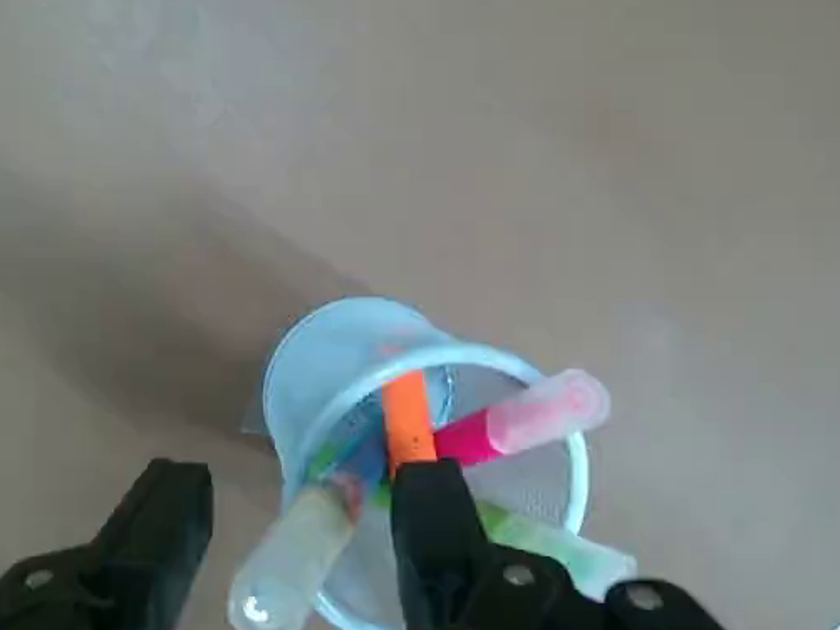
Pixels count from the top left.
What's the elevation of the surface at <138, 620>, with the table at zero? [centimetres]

15.4 cm

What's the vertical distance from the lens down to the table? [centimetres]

25.0 cm

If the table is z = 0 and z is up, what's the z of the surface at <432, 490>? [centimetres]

13.9 cm

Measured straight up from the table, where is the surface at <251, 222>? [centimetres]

0.0 cm

